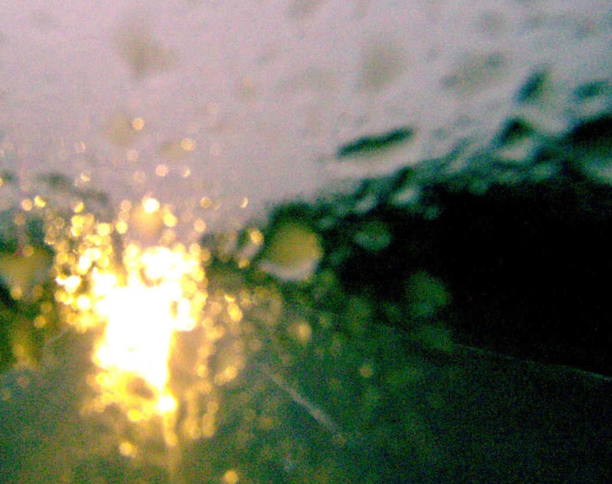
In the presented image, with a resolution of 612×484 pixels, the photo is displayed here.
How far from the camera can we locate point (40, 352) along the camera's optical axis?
9.99 m

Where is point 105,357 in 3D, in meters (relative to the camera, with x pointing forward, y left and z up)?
(9.40, 3.72, -2.17)

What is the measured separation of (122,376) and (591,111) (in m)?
12.6

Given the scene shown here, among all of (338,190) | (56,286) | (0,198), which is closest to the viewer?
(56,286)

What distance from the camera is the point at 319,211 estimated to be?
37.3 meters

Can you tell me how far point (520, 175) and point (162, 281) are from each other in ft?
45.6

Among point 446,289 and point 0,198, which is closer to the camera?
point 446,289

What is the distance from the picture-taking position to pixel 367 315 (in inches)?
693

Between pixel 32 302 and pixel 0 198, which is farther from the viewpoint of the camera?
pixel 0 198

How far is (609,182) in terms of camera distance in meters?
15.3

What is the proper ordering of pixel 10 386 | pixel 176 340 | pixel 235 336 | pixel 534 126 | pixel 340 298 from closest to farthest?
pixel 10 386 → pixel 176 340 → pixel 235 336 → pixel 534 126 → pixel 340 298

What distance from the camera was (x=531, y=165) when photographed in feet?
59.3

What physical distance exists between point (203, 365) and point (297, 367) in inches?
59.4

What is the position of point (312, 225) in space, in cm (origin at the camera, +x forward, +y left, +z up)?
(3622, -6, 101)

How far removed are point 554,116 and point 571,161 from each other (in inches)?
115

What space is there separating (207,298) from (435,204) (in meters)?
11.5

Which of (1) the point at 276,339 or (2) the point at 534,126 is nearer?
(1) the point at 276,339

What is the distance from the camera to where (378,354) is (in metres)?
10.4

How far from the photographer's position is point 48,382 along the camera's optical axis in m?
7.08

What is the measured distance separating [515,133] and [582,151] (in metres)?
3.98

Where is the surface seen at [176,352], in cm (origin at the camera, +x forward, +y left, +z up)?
(1002, 249, -214)

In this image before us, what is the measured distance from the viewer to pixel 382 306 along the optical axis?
67.2ft

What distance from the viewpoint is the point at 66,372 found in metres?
7.83
